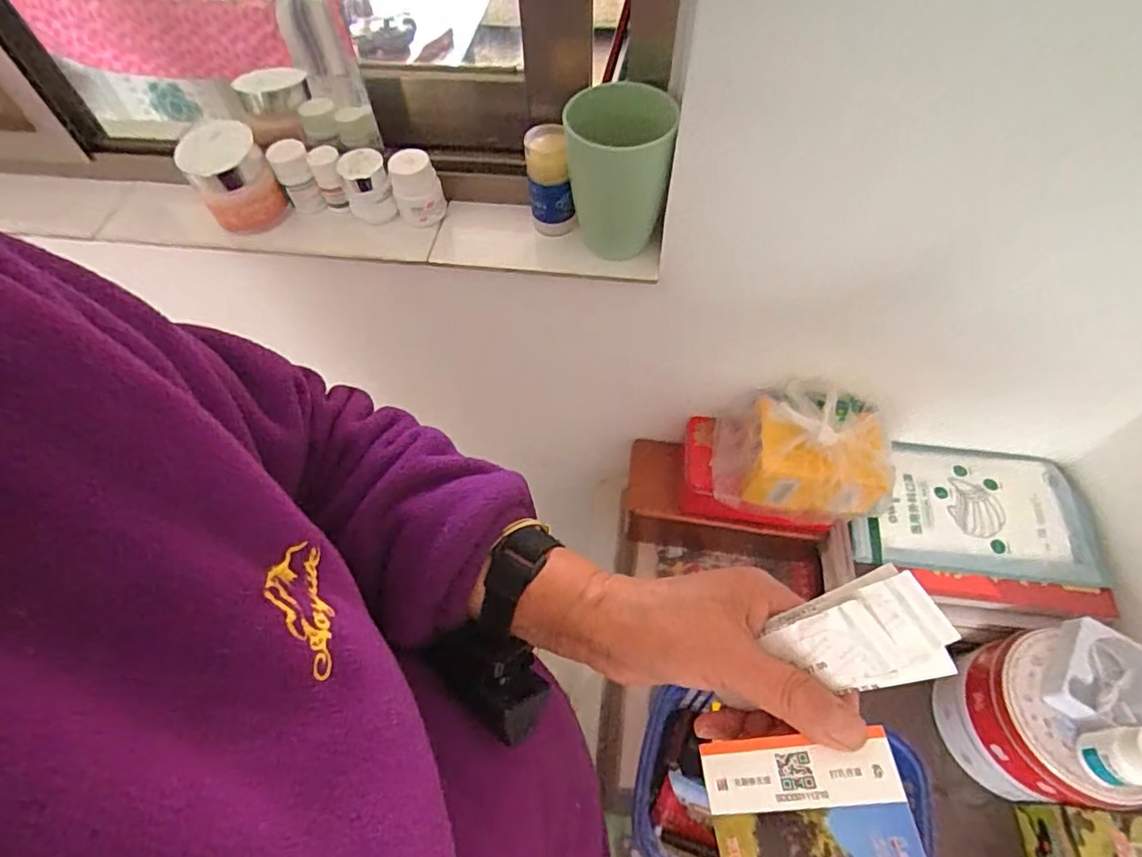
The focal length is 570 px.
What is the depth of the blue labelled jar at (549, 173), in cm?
45.1
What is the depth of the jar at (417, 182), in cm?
46.7
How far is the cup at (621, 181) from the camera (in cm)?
42.7
